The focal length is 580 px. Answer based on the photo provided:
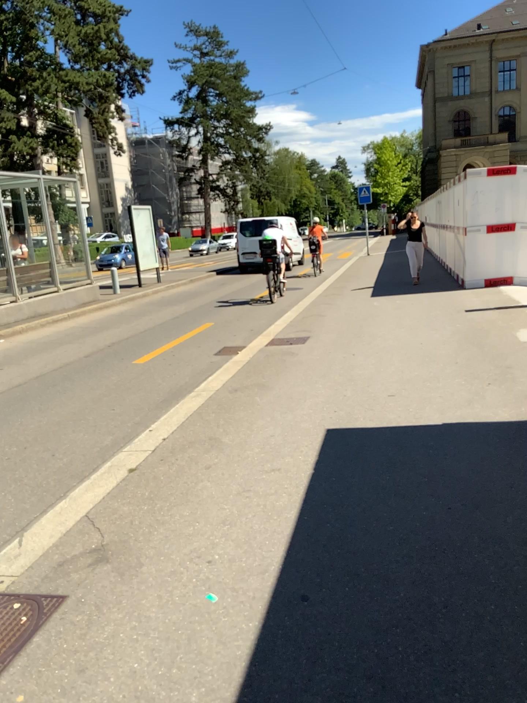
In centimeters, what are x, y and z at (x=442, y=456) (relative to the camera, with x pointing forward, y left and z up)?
(346, -106, -64)

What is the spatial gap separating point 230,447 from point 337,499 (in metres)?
1.08

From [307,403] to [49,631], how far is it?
2.86 metres

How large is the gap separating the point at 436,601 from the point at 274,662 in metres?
0.66

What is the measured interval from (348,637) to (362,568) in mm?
416

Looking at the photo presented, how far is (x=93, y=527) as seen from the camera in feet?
9.85

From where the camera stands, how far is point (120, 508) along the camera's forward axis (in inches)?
125

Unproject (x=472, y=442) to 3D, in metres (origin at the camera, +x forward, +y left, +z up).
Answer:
(3.65, -1.30, -0.58)

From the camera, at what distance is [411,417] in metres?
4.21

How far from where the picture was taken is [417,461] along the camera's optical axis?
134 inches

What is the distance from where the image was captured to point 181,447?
3.98 meters

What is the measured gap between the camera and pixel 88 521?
10.1ft

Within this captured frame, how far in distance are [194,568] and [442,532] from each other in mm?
1120

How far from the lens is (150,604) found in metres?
2.31

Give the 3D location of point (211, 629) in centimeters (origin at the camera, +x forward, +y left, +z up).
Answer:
(213, 20, -103)

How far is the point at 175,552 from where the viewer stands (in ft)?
8.79

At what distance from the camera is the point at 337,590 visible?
2.29 metres
